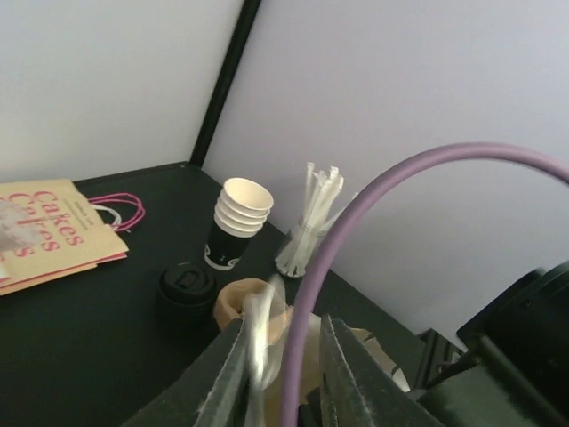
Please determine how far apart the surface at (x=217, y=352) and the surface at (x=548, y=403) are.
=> 15.9 centimeters
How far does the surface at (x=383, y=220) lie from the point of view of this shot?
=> 76.2 centimeters
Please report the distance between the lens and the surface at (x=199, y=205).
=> 78.2 centimeters
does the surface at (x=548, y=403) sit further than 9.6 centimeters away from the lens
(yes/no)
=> yes
